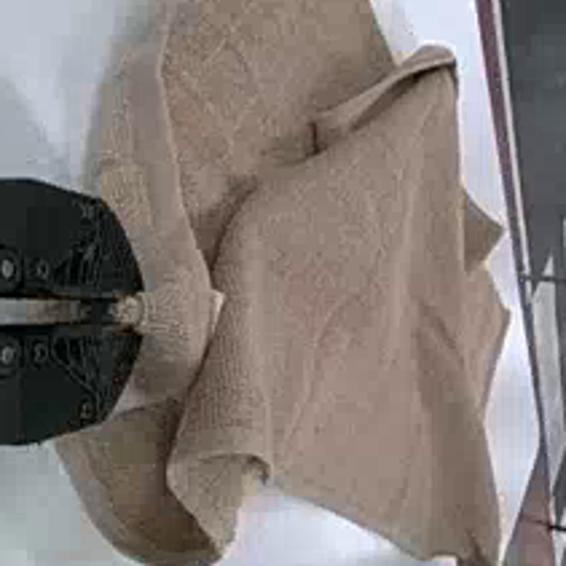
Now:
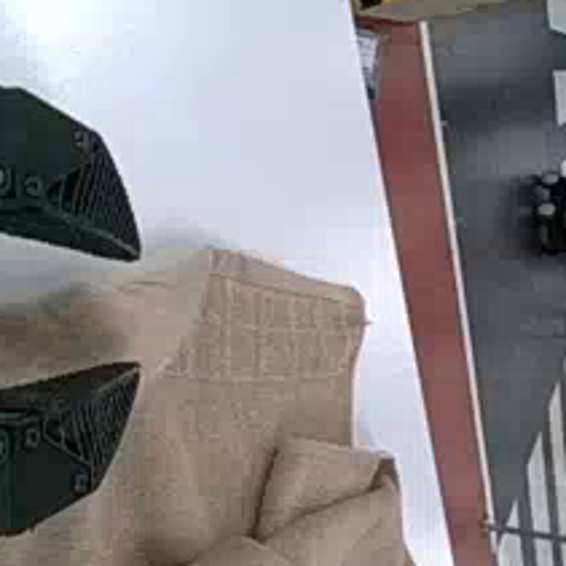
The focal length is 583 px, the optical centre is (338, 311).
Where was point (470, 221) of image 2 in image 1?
out of view
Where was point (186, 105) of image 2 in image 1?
out of view
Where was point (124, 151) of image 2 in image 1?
out of view
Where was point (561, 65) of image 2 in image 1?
out of view
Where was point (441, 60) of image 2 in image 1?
out of view
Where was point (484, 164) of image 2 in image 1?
out of view
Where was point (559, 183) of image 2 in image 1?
out of view
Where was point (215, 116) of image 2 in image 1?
out of view
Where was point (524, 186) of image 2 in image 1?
out of view
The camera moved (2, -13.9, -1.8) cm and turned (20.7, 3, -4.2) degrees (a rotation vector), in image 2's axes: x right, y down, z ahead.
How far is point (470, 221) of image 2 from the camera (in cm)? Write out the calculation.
Same point in image 1: out of view, so can't triangulate
Estimated depth ≈ 336.9 cm
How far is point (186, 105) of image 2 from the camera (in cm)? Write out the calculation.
Same point in image 1: out of view, so can't triangulate
Estimated depth ≈ 31.6 cm
